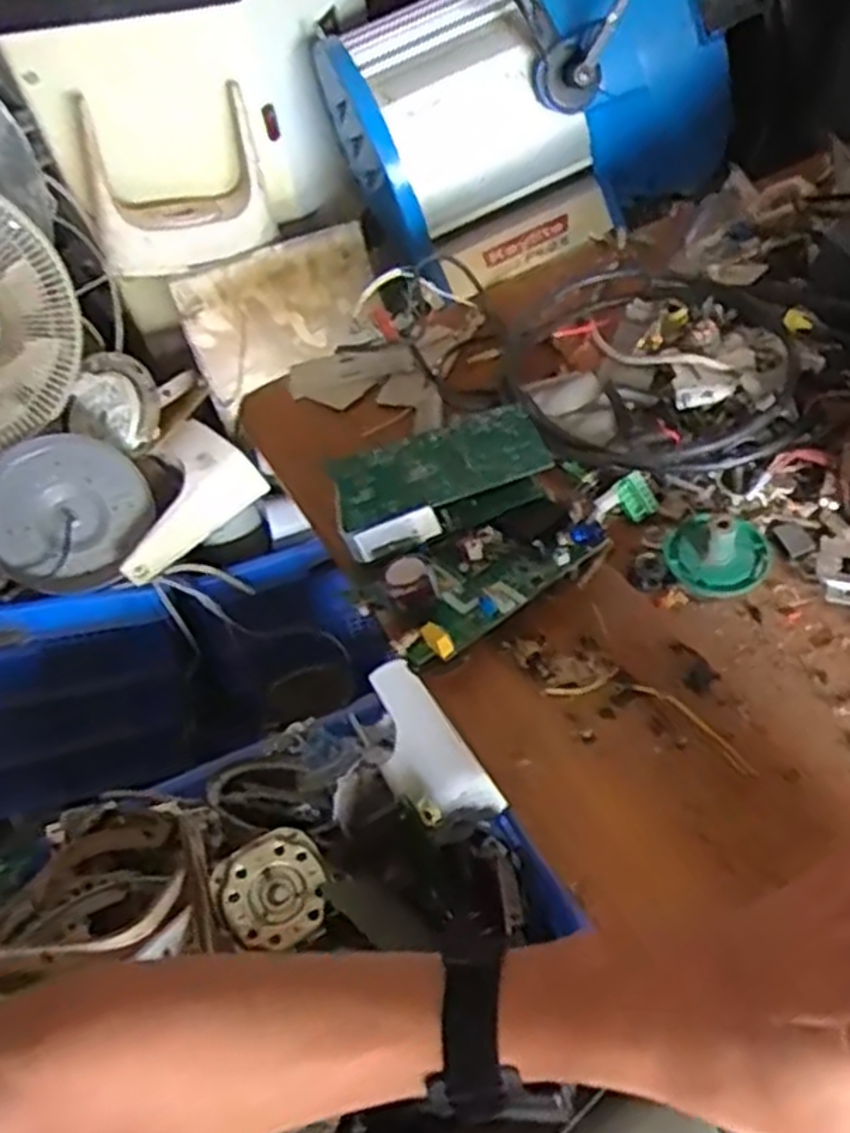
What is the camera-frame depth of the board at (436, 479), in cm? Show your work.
Opposite edges: (337, 518), (541, 438)
Real size across the line of sight ~ 15.6 cm
Size in the image = sqrt((541 - 337)**2 + (518 - 438)**2) = 219 px
Focal length ~ 910 px
Distance from the camera = focal length * real size / size in the image = 910 * 15.6 / 219 = 64.8 cm
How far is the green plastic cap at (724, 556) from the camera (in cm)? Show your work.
Opposite edges: (662, 554), (773, 554)
Real size across the line of sight ~ 7.2 cm
Size in the image = 773 - 662 = 111 px
Distance from the camera = focal length * real size / size in the image = 910 * 7.2 / 111 = 59.0 cm
